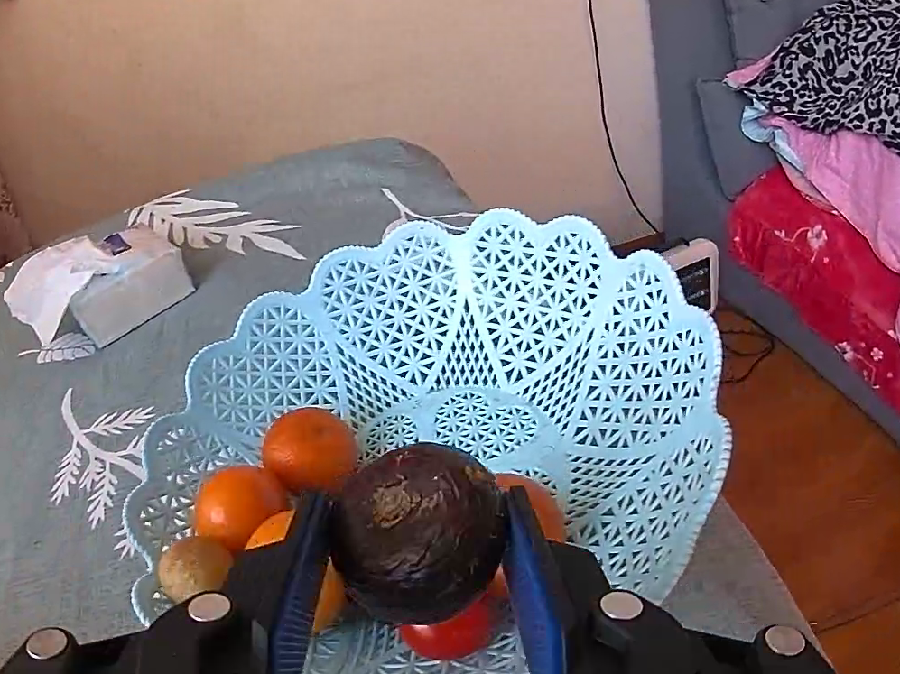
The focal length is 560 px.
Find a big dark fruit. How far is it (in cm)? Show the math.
Pixel: (418, 544)
Opposite edges: (334, 533), (503, 533)
Size in pixels = 503 - 334 = 169 px
Physical size ≈ 3.5 cm
Depth = focal length × physical size / size in pixels = 560 × 3.5 / 169 = 11.6 cm
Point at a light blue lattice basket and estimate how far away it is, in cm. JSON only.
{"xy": [508, 340], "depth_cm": 24.4}
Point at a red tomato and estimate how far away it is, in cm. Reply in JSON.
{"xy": [463, 633], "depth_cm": 14.2}
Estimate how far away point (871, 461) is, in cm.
87.1
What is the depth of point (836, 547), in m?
0.778
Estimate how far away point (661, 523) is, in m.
0.134
